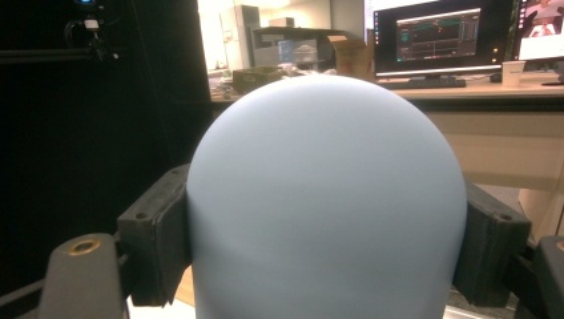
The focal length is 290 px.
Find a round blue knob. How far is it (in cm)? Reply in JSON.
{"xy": [326, 200], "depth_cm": 6.7}
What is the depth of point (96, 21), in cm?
106.5
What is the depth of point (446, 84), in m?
1.365
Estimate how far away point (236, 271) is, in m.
0.073
